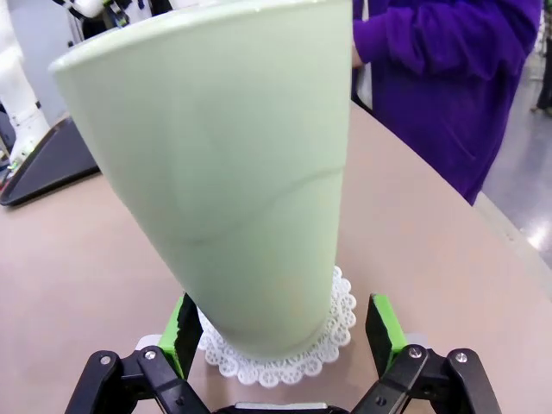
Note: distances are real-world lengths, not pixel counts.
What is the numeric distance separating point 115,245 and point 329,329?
186mm

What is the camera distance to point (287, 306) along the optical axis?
114 mm

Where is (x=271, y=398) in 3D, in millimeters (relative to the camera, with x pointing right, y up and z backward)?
(-5, -90, -136)

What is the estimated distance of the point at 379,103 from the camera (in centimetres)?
50.3

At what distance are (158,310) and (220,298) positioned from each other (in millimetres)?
102

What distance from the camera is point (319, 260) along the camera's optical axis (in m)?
0.107

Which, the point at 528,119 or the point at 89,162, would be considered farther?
the point at 528,119

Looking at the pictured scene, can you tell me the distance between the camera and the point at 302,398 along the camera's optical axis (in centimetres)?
13.4

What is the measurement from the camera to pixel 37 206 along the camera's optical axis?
31.7 centimetres

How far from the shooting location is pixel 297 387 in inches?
5.48

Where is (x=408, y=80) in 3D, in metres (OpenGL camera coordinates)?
(0.198, 0.209, -0.429)

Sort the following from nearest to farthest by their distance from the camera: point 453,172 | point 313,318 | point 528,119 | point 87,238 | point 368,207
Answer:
point 313,318
point 368,207
point 87,238
point 453,172
point 528,119

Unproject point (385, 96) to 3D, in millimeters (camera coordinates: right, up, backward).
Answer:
(175, 199, -479)

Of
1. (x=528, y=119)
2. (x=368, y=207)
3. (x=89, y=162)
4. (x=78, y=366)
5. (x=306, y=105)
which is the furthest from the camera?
(x=528, y=119)

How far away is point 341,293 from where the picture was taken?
0.574ft

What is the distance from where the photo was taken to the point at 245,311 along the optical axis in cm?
11.0

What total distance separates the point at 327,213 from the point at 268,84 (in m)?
0.047

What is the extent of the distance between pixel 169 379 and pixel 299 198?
0.211 ft

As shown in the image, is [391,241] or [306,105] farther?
[391,241]

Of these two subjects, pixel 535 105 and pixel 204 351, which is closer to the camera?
pixel 204 351

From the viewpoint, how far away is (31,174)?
15.41 inches

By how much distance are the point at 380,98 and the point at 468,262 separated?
15.68 inches

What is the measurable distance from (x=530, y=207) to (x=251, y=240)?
1.990 m
